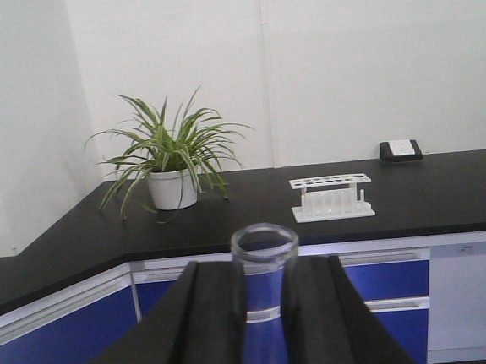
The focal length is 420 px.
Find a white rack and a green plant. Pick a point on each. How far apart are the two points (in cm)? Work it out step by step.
White rack: pixel (336, 203), depth ≈ 117.3 cm
Green plant: pixel (198, 141), depth ≈ 131.6 cm
Gap across the image ≈ 45.3 cm
Depth gap = 131.6 - 117.3 = 14.3 cm
Straight-line distance = sqrt(gap across the image^2 + depth gap^2) = sqrt(45.3^2 + 14.3^2) = 47.5 cm
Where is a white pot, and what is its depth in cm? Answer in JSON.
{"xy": [173, 192], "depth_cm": 129.1}
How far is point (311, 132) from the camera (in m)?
1.704
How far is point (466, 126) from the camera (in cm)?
172.0
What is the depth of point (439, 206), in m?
1.170
